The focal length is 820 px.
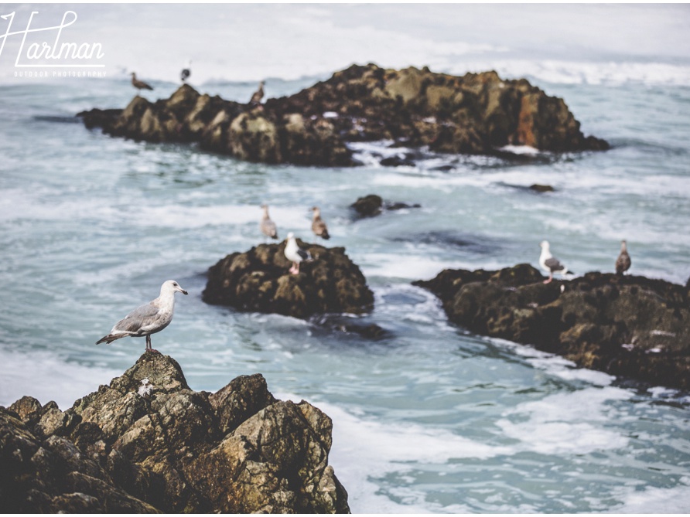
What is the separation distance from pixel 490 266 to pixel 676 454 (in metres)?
6.92

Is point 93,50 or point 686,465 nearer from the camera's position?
point 686,465

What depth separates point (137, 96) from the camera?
2973cm

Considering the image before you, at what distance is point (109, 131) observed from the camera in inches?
1139

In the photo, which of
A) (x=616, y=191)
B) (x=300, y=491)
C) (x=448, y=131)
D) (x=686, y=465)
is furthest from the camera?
(x=448, y=131)

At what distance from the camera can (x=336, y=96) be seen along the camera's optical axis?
32976 millimetres

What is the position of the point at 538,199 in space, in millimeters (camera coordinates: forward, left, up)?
(22214, -5243, 1591)

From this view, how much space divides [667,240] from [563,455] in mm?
11098

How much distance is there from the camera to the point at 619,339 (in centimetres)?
1154

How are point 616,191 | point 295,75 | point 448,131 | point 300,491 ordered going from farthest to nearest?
point 295,75
point 448,131
point 616,191
point 300,491

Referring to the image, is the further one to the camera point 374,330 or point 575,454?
point 374,330

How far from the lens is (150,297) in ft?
46.4

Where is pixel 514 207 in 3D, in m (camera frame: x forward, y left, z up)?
(21.16, -4.36, 1.32)

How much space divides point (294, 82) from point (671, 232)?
76.8 feet

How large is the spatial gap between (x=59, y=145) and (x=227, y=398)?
76.0ft

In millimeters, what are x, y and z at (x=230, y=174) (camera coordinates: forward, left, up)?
(24297, 3381, 2483)

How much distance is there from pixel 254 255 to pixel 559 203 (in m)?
10.9

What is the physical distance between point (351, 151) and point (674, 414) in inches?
705

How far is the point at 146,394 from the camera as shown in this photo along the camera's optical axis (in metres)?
5.88

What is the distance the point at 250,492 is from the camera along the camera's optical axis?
17.1ft

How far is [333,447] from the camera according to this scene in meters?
9.25

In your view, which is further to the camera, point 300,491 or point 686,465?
point 686,465

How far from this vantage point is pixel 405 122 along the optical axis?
2986cm
